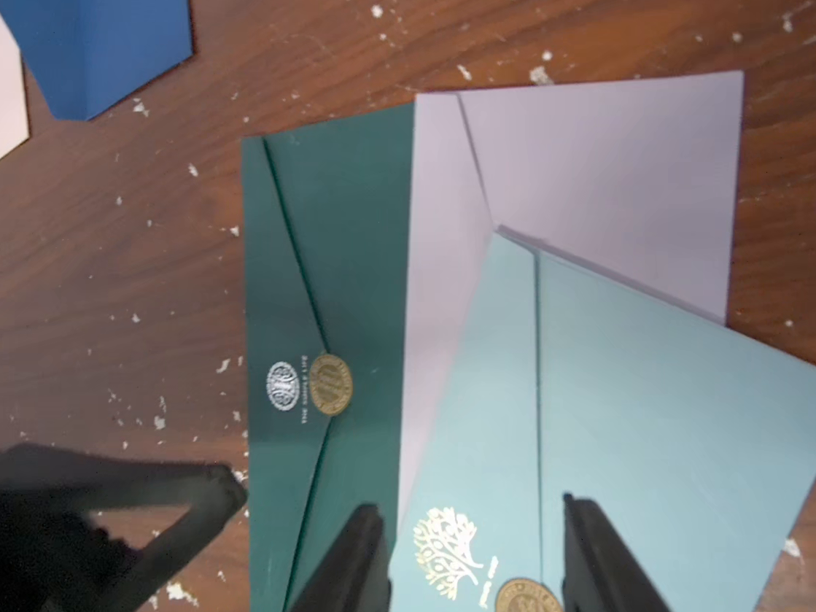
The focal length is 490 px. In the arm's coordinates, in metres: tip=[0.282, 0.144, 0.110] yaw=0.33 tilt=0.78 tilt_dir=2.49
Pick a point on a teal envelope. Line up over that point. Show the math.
Teal envelope: pixel (607, 400)
Going straight down, the gripper lands at: (575, 444)
Error right in the image: about 0.012 m
Error up in the image: about 0.015 m
Image right, in the arm's axes = (cos(yaw), sin(yaw)) = (cos(0.33), sin(0.33)) = (0.946, 0.324)
Image up, in the arm's axes = (-sin(yaw), cos(yaw)) = (-0.324, 0.946)
Move = error right * image right + error up * image up = 0.012 * (0.946, 0.324) + 0.015 * (-0.324, 0.946) = (0.006, 0.018) m
New position = tip + move = (0.282, 0.144) + (0.006, 0.018) = (0.288, 0.162) m
Distance to move = sqrt(0.006^2 + 0.018^2) = 0.019 m
Lined up already (within 0.02 m)? 0.019 < 0.02, so yes
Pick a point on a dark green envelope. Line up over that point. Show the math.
Dark green envelope: pixel (325, 178)
Going straight down, the gripper lands at: (575, 444)
Error right in the image: about -0.116 m
Error up in the image: about 0.104 m
Image right, in the arm's axes = (cos(yaw), sin(yaw)) = (cos(0.33), sin(0.33)) = (0.946, 0.324)
Image up, in the arm's axes = (-sin(yaw), cos(yaw)) = (-0.324, 0.946)
Move = error right * image right + error up * image up = -0.116 * (0.946, 0.324) + 0.104 * (-0.324, 0.946) = (-0.143, 0.061) m
New position = tip + move = (0.282, 0.144) + (-0.143, 0.061) = (0.139, 0.205) m
Distance to move = sqrt((-0.143)^2 + 0.061^2) = 0.155 m
Lined up already (within 0.02 m)? 0.155 >= 0.02, so no
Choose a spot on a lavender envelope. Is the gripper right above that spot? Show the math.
Lavender envelope: pixel (597, 168)
Going straight down, the gripper lands at: (575, 444)
Error right in the image: about 0.012 m
Error up in the image: about 0.089 m
Image right, in the arm's axes = (cos(yaw), sin(yaw)) = (cos(0.33), sin(0.33)) = (0.946, 0.324)
Image up, in the arm's axes = (-sin(yaw), cos(yaw)) = (-0.324, 0.946)
Move = error right * image right + error up * image up = 0.012 * (0.946, 0.324) + 0.089 * (-0.324, 0.946) = (-0.017, 0.088) m
New position = tip + move = (0.282, 0.144) + (-0.017, 0.088) = (0.265, 0.232) m
Distance to move = sqrt((-0.017)^2 + 0.088^2) = 0.090 m
Lined up (within 0.02 m)? 0.090 >= 0.02, so no
